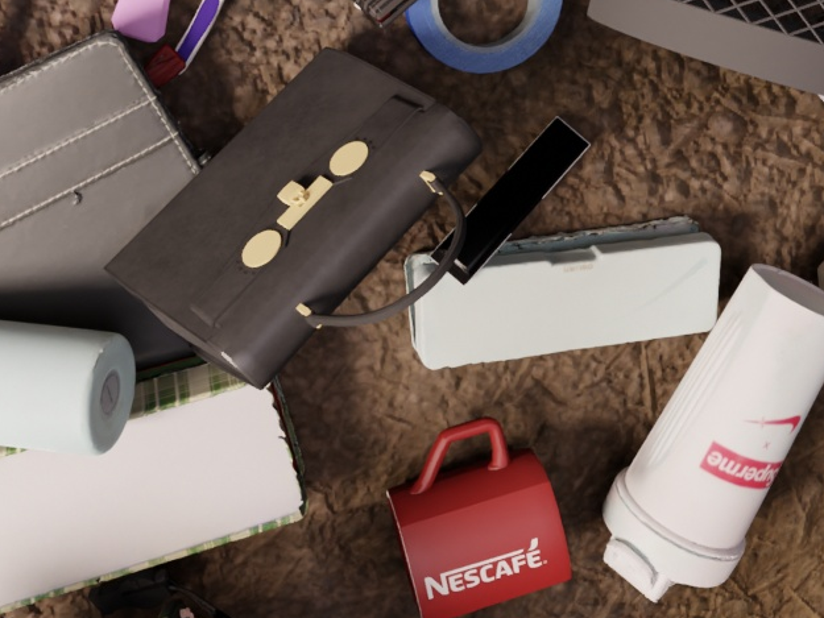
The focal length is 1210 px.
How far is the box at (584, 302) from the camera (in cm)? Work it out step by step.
Opposite edges: (408, 314), (719, 270)
Real span ≈ 19.8 cm
Apparent span = √((719 − 408)² + (314 − 270)²) = 314 px
Distance from the camera = focal length × real span ÷ apparent span = 1210 × 19.8 ÷ 314 = 76.3 cm
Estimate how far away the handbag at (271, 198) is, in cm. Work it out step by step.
Opposite edges: (200, 356), (448, 107)
Real span ≈ 17.9 cm
Apparent span = √((448 − 200)² + (356 − 107)²) = 351 px
Distance from the camera = focal length × real span ÷ apparent span = 1210 × 17.9 ÷ 351 = 61.7 cm
